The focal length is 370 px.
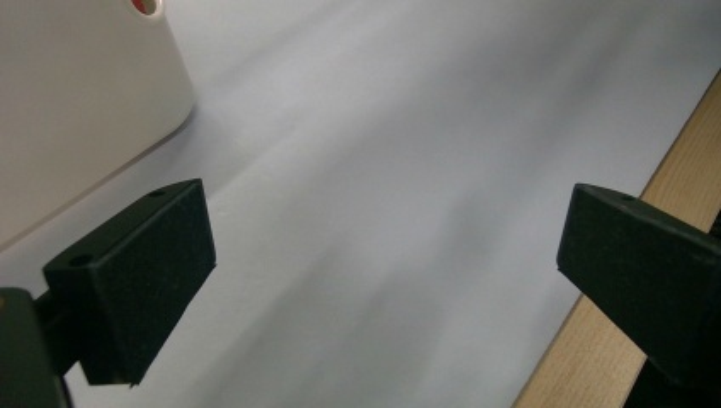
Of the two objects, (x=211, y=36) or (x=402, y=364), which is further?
(x=211, y=36)

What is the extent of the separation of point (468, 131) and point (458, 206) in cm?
4.1

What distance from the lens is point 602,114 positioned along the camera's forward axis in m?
0.18

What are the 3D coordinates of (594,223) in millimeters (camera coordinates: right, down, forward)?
(52, 4, 81)

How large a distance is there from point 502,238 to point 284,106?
114 mm

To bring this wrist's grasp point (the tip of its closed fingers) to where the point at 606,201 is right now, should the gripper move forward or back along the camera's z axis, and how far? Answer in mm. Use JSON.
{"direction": "back", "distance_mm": 34}

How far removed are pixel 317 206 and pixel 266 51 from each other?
0.10m

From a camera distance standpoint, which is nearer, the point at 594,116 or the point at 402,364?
the point at 402,364

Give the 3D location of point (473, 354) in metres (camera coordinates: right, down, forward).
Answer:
(0.037, 0.049, 0.121)

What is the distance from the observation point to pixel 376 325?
4.94 inches

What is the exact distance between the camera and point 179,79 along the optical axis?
0.15 m

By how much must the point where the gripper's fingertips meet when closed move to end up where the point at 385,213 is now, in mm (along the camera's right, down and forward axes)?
(0, 2, 36)

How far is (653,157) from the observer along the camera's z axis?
0.16 m

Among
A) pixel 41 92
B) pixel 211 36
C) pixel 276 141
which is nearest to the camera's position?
pixel 41 92

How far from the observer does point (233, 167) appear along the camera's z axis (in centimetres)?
15.8

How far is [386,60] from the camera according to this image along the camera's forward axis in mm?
193

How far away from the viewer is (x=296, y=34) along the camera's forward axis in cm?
20.3

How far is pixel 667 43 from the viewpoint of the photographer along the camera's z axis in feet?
0.67

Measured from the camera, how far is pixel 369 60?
0.633 ft

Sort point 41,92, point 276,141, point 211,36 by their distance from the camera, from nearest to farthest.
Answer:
point 41,92 → point 276,141 → point 211,36

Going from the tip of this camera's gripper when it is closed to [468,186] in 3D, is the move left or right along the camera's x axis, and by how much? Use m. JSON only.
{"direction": "right", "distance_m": 0.035}

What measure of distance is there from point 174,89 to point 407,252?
0.380 feet

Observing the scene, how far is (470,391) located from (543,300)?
4.2 cm

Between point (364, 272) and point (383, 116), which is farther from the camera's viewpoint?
point (383, 116)

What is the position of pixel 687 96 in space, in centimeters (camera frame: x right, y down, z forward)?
(16.3, -5.4, 18.3)

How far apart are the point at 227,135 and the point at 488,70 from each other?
0.13m

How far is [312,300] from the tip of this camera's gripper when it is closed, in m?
0.04
